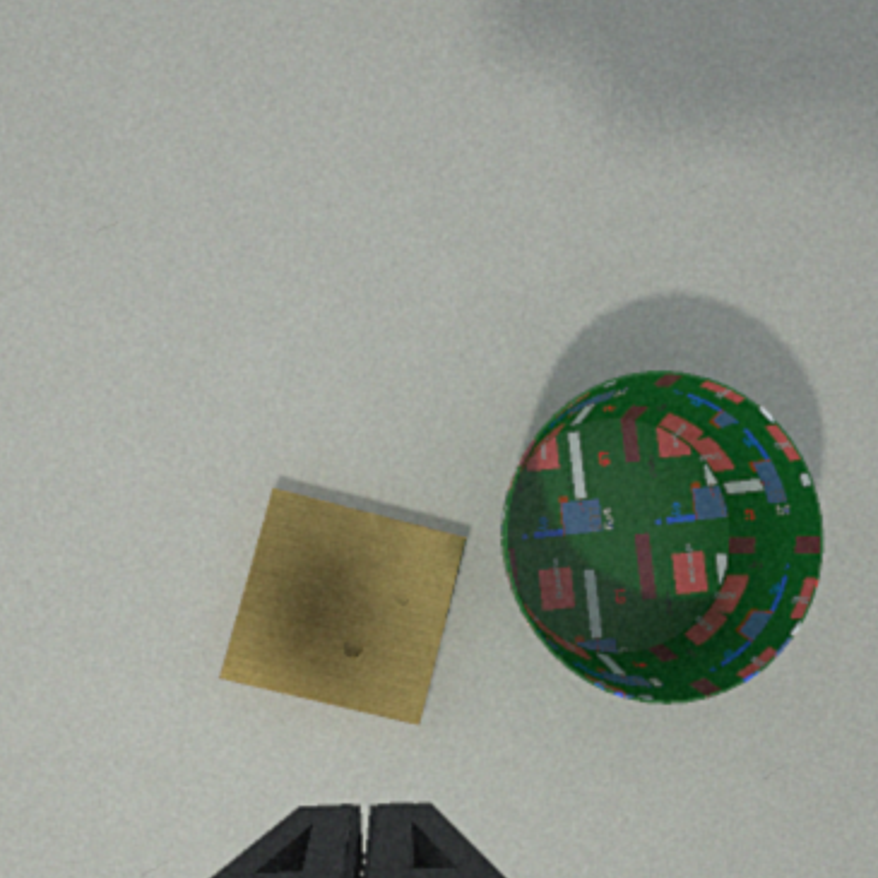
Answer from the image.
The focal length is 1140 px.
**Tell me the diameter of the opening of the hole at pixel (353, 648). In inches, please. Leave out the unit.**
0.3

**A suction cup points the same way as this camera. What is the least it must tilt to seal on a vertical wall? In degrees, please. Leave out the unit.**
82

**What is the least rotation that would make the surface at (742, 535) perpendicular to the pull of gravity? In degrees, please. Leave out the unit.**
80

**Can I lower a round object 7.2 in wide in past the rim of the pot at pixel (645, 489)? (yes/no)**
no

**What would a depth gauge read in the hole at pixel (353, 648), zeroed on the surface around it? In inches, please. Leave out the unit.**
0.2

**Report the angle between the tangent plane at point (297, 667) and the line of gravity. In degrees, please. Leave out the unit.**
90

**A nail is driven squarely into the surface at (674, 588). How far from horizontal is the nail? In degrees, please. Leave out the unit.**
90

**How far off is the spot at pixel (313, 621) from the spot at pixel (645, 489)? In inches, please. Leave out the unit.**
5.2

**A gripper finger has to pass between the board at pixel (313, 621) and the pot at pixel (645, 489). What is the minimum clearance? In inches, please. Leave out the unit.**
0.5

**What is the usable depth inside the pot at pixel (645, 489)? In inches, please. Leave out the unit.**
2.4

